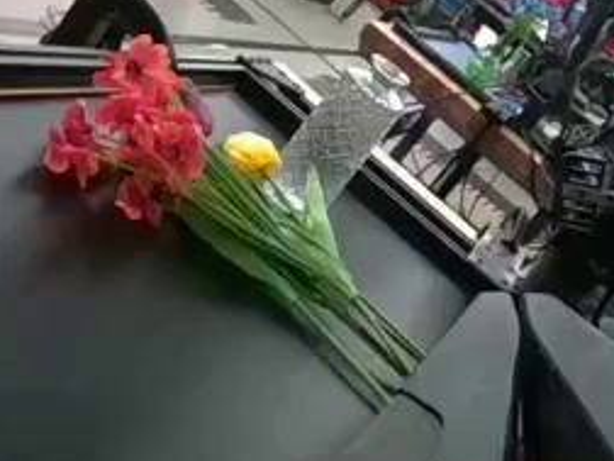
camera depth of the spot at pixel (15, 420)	31.5 cm
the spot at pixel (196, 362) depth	40.4 cm
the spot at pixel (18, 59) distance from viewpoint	51.1 cm
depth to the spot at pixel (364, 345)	51.2 cm
